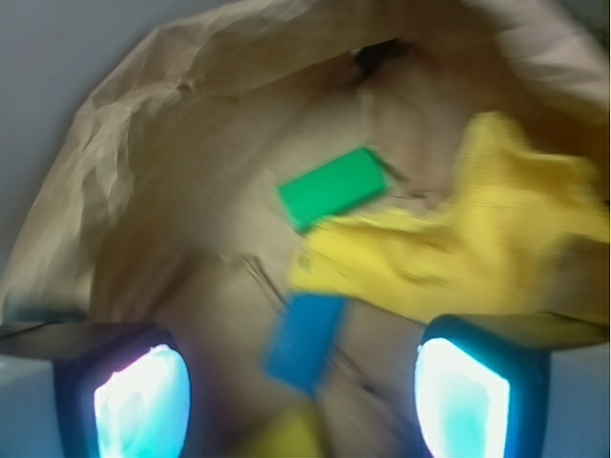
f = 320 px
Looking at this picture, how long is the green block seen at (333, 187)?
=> approximately 2.6 inches
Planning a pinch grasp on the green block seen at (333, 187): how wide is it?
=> approximately 1.2 inches
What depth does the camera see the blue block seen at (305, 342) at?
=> approximately 6.3 inches
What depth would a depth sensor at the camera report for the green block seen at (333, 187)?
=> approximately 7.1 inches
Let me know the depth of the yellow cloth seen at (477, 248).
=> approximately 6.7 inches
